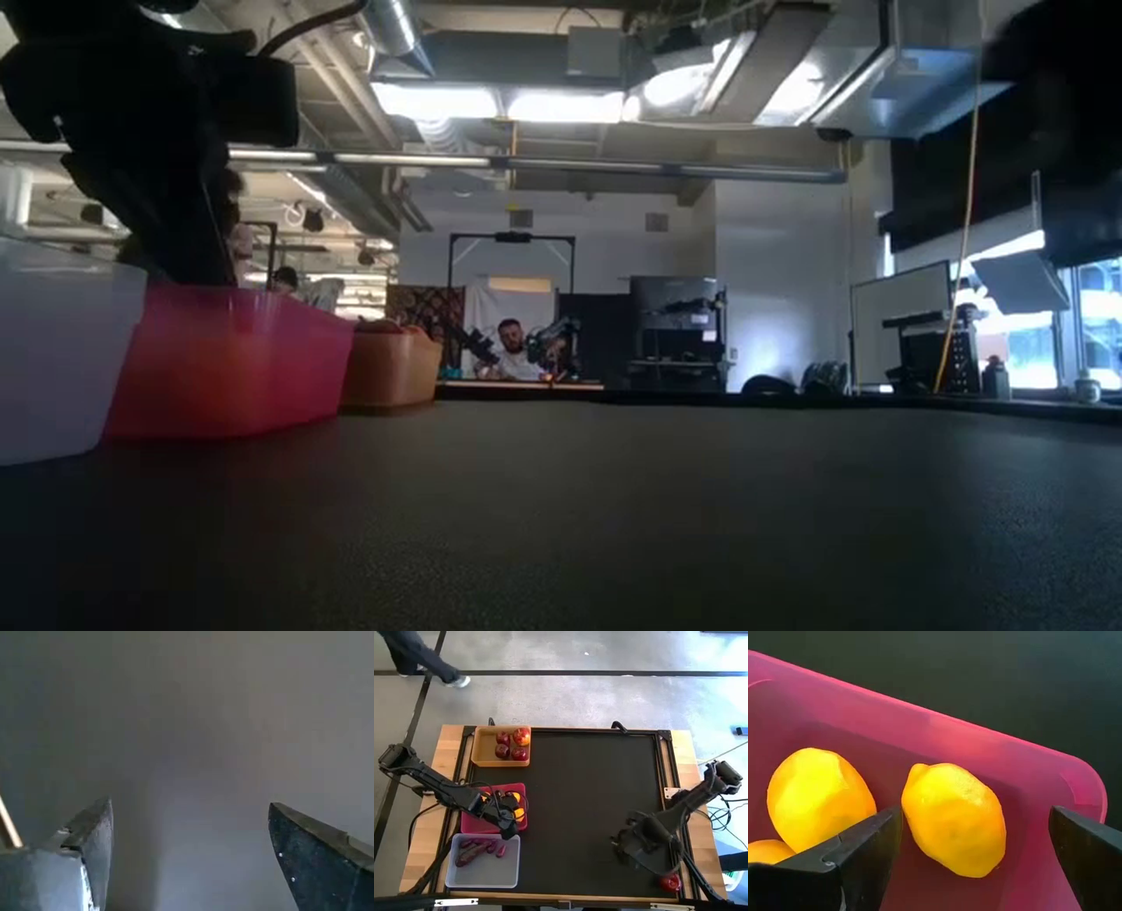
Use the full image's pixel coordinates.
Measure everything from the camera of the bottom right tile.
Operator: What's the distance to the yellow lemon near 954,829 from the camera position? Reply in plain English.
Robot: The image puts the yellow lemon near 954,829 at a depth of 12.2 centimeters.
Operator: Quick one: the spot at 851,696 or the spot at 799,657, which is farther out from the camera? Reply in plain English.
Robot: For the spot at 799,657 versus the spot at 851,696, the deeper object is the spot at 799,657.
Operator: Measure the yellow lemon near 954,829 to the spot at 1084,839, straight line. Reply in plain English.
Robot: The actual distance between the yellow lemon near 954,829 and the spot at 1084,839 is close to 5.8 centimeters.
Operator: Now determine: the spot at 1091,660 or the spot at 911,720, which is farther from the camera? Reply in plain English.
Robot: Comparing the spot at 1091,660 with the spot at 911,720, the object at greater depth is the spot at 1091,660.
